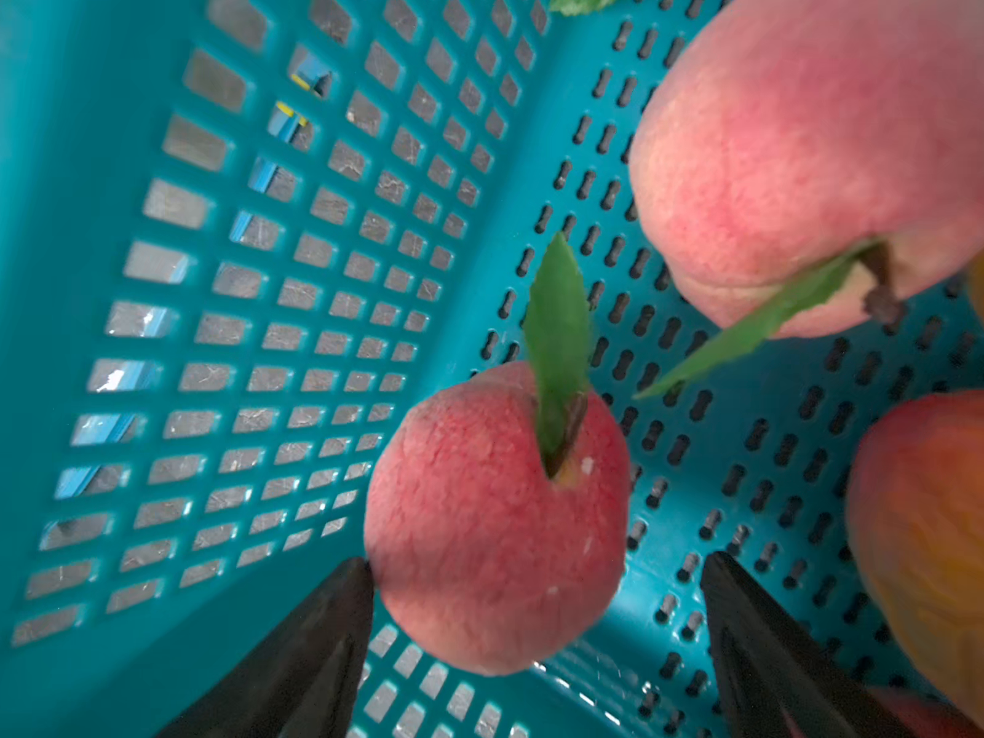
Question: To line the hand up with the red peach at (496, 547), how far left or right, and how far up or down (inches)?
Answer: About 0.3 inches left and 0.7 inches up.

